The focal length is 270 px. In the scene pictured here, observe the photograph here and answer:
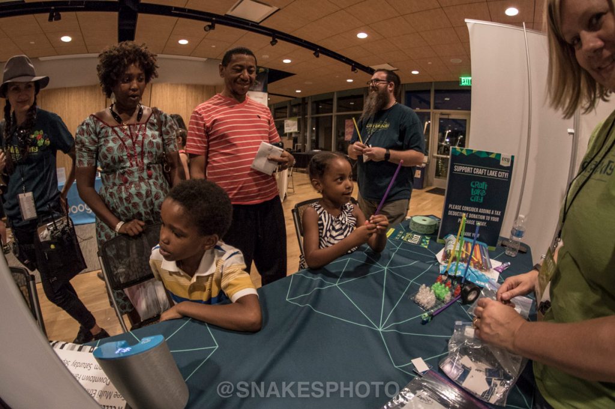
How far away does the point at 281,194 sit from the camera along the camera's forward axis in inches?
233

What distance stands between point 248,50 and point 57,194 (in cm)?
140

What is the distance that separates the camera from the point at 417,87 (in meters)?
8.23

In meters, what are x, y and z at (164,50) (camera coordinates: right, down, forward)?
(-2.09, -2.27, 3.98)

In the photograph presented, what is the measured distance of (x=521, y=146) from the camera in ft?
7.00

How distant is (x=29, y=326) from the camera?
0.90 feet

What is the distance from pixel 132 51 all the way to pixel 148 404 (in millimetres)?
1474

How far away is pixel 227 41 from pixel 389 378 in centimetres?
556

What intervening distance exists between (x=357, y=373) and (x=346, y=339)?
0.11 metres

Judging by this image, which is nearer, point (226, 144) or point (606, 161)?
point (606, 161)

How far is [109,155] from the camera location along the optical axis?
1315mm

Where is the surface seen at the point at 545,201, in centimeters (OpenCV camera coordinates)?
(189, -2, 216)

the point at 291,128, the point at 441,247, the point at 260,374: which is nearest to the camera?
the point at 260,374

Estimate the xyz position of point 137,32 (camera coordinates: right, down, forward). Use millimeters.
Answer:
(-2377, -2411, 3805)

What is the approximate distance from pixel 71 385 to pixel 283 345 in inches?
19.6

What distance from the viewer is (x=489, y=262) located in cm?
126

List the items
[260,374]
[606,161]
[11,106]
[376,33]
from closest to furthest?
[606,161], [260,374], [11,106], [376,33]

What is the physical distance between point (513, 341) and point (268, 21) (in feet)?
16.4

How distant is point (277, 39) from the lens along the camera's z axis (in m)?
4.87

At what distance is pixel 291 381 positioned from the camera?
632 millimetres

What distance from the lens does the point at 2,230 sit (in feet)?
1.31

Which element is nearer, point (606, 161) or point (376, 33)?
point (606, 161)
